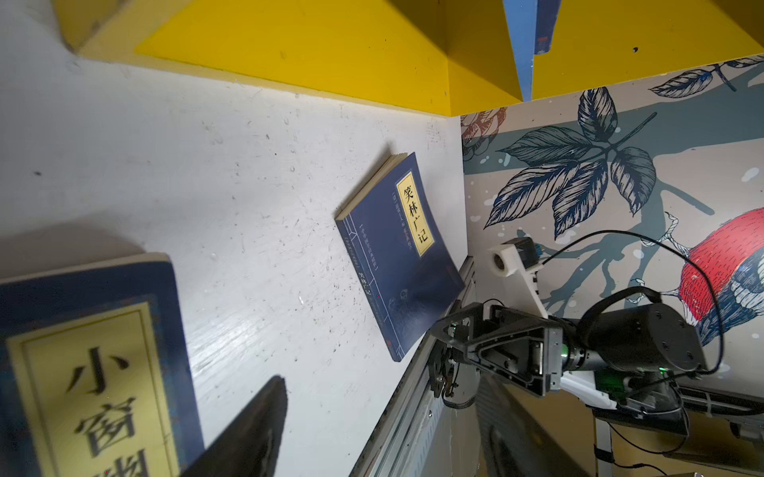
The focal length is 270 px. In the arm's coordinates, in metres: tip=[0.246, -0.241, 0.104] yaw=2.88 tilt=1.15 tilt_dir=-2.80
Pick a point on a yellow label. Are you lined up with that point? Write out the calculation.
Yellow label: at (407, 189)
Where the gripper would land, going straight down: (217, 346)
Error right in the picture ≈ 0.191 m
Error up in the picture ≈ 0.111 m
Picture right, in the arm's axes = (cos(yaw), sin(yaw)) = (cos(2.88), sin(2.88)) = (-0.966, 0.259)
Picture up, in the arm's axes = (-sin(yaw), cos(yaw)) = (-0.259, -0.966)
Move = error right × picture right + error up × picture up = 0.191 × (-0.966, 0.259) + 0.111 × (-0.259, -0.966) = (-0.213, -0.058) m
Target = tip + move = (0.246, -0.241) + (-0.213, -0.058) = (0.033, -0.299) m
Length of the move = √((-0.213)² + (-0.058)²) = 0.221 m
Lined up (within 0.02 m)? 0.221 ≥ 0.02, so no
